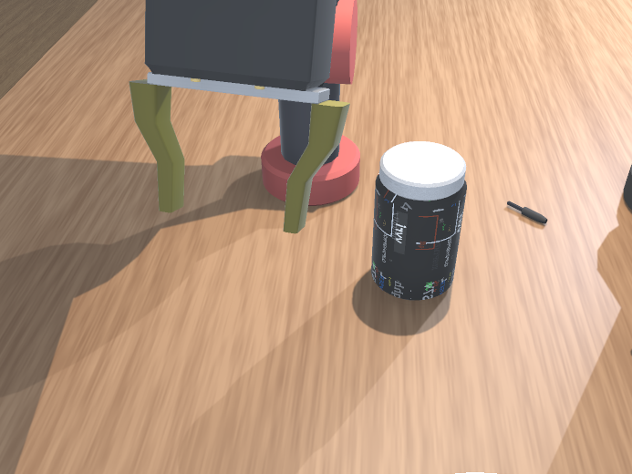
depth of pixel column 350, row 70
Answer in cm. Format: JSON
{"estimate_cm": 59.6}
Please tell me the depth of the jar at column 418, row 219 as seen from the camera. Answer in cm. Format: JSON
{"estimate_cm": 50.2}
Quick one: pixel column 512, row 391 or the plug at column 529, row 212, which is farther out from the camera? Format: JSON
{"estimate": "plug at column 529, row 212"}
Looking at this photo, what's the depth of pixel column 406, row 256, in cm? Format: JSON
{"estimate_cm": 52.6}
